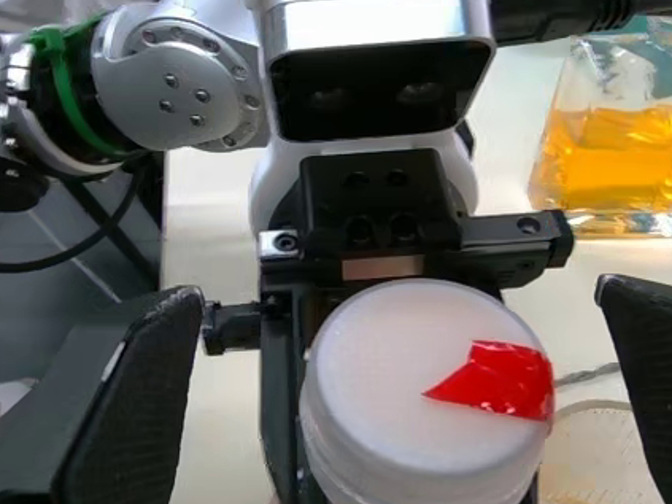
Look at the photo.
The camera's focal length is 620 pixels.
**Please tell me the depth of the spot at pixel (x=520, y=32) as seen from the camera. Answer in cm.**
15.3 cm.

**Please report the distance between the lens and the spot at pixel (x=615, y=19). Answer in cm.**
14.9 cm.

**Are the camera and the spot at pixel (x=186, y=116) separated by more than 20 cm? Answer yes or no.**
Yes.

**Find the distance between the spot at pixel (x=189, y=342) and the camera. Answer in cm.**
9.7 cm.

